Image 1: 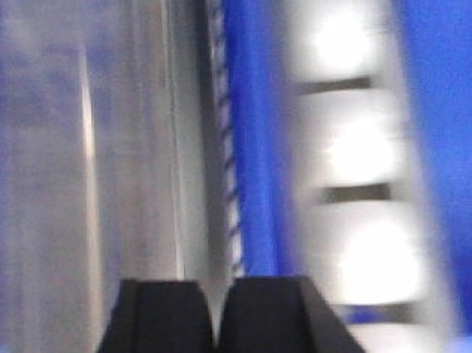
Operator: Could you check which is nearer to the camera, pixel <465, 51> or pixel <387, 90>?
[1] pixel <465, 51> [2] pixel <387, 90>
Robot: [2] pixel <387, 90>
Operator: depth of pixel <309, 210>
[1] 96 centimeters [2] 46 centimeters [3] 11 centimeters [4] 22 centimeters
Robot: [4] 22 centimeters
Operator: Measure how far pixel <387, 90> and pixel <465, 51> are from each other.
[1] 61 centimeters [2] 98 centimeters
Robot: [1] 61 centimeters
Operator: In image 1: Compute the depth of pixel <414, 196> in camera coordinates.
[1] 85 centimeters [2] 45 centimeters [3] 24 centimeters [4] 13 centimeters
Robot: [3] 24 centimeters
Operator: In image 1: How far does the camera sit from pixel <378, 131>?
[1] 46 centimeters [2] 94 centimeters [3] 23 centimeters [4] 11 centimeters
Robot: [3] 23 centimeters
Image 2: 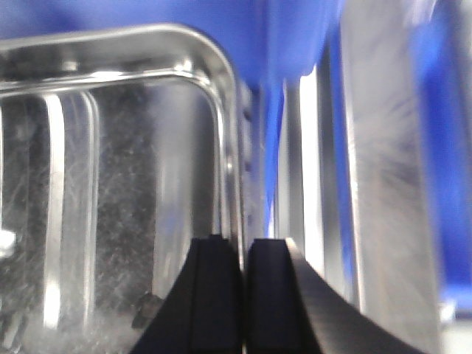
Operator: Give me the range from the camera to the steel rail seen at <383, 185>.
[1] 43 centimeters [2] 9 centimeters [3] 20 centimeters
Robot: [3] 20 centimeters
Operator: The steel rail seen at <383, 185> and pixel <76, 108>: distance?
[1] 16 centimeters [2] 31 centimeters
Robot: [1] 16 centimeters
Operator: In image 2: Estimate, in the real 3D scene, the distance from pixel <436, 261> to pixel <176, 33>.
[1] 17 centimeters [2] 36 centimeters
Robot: [1] 17 centimeters
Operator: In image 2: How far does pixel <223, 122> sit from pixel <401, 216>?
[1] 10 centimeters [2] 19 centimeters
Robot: [1] 10 centimeters
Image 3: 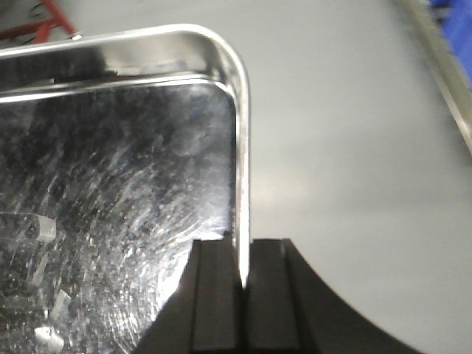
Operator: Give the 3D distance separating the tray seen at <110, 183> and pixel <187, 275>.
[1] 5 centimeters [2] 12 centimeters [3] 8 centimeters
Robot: [3] 8 centimeters
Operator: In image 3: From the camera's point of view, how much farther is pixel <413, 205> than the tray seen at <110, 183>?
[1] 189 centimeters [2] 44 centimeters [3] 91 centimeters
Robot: [3] 91 centimeters
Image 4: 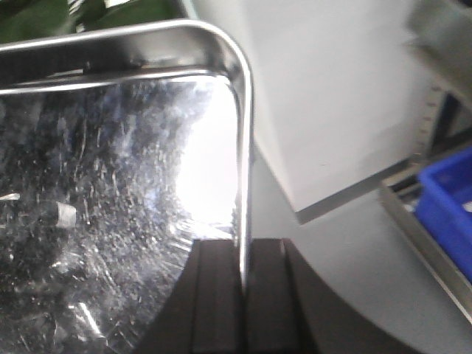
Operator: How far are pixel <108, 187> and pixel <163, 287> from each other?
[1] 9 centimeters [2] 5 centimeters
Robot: [2] 5 centimeters
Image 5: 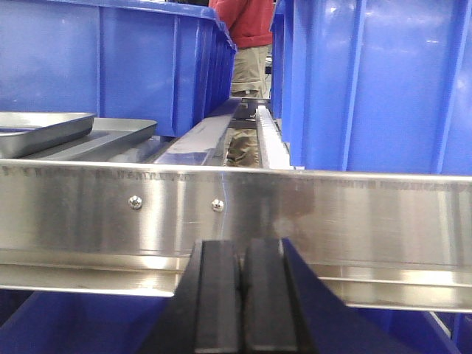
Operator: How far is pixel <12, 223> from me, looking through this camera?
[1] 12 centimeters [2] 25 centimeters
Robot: [2] 25 centimeters
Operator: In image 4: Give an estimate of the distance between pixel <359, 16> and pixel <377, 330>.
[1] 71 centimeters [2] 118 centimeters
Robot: [1] 71 centimeters
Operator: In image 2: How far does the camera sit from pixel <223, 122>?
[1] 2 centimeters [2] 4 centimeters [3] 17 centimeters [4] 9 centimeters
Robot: [3] 17 centimeters
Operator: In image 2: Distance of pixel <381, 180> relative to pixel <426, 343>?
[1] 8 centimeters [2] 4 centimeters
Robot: [1] 8 centimeters
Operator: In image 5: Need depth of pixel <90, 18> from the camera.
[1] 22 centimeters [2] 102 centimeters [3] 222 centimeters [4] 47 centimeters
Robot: [4] 47 centimeters
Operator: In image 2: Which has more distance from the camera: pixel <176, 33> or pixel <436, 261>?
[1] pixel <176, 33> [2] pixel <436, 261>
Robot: [2] pixel <436, 261>
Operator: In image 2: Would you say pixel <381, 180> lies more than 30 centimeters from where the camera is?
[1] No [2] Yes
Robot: [1] No
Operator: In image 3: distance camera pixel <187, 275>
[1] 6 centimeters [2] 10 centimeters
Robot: [2] 10 centimeters
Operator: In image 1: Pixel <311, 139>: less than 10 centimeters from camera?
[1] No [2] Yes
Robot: [1] No
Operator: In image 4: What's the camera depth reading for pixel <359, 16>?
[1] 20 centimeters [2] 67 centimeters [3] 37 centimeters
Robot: [2] 67 centimeters
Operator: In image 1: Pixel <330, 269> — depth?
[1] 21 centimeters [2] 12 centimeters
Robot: [1] 21 centimeters
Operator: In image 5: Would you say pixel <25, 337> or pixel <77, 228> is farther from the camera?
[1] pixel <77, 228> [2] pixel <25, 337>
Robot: [2] pixel <25, 337>
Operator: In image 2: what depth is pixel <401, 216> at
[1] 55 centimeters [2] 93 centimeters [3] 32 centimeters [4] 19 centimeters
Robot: [4] 19 centimeters
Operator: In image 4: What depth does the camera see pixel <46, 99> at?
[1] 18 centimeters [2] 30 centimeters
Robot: [1] 18 centimeters
